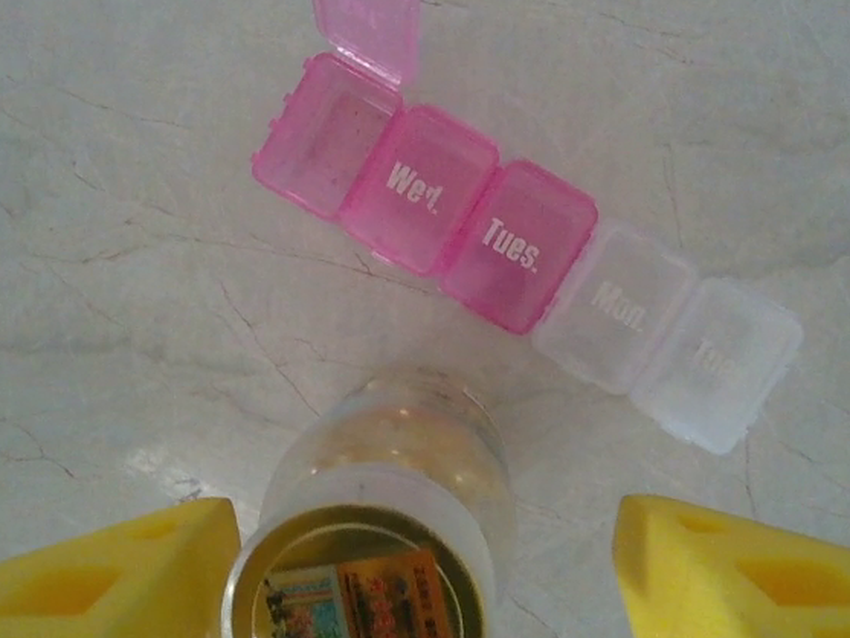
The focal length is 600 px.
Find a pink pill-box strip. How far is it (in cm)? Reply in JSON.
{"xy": [608, 301], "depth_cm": 15.0}
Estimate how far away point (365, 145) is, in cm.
15.4
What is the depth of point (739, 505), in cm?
17.1
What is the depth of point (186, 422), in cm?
18.3
